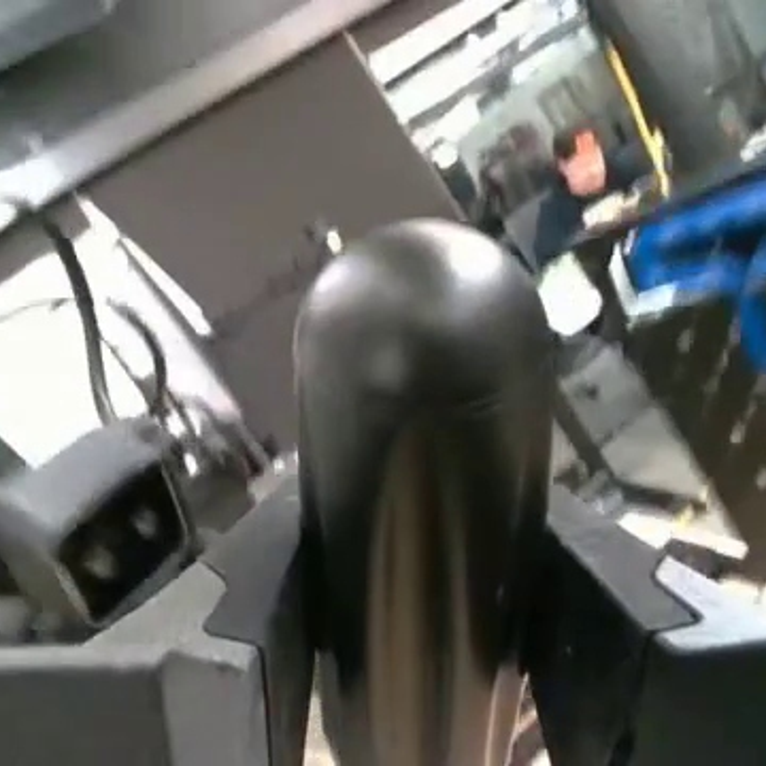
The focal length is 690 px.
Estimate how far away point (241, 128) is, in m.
3.35
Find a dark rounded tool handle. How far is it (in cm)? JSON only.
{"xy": [424, 347], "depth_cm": 6.9}
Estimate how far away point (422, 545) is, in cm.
7.7
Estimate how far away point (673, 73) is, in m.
1.68
